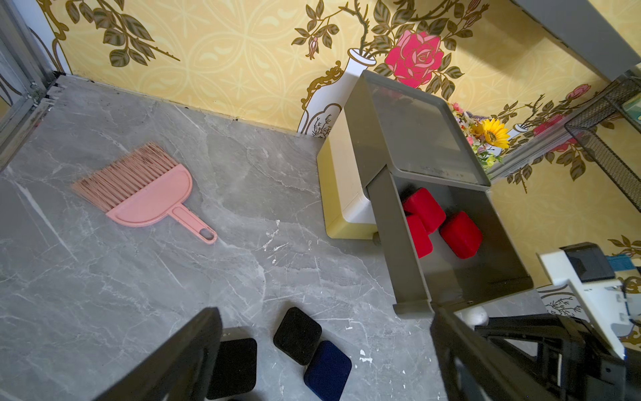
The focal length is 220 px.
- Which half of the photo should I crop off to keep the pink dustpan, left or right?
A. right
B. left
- A
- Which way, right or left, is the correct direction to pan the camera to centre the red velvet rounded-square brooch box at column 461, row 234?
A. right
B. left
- A
